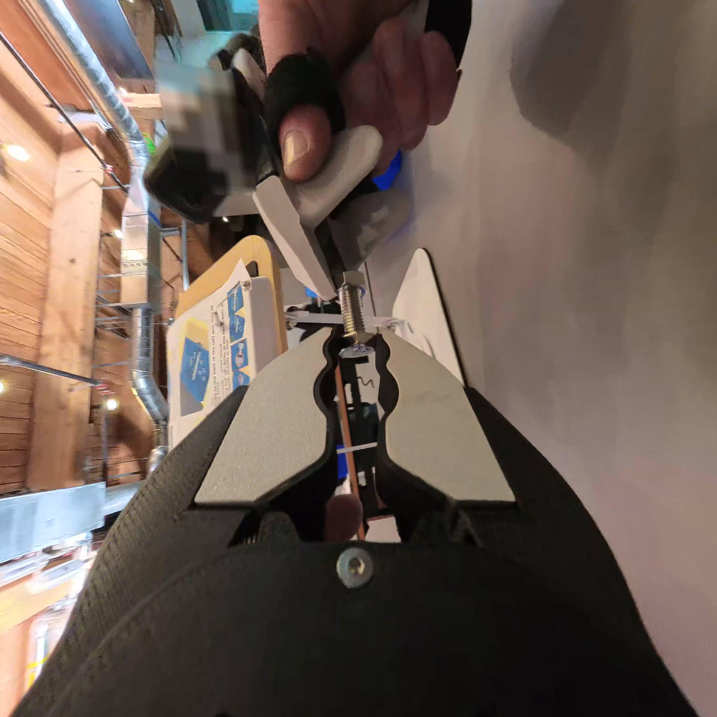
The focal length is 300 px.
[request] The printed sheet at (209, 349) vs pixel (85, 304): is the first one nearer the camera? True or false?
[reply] True.
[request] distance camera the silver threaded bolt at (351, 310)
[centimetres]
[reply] It's 13.5 centimetres away.
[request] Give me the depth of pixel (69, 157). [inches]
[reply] 131.6 inches or so.
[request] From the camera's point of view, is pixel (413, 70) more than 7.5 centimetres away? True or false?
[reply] True.
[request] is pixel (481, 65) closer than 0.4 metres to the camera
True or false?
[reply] True.
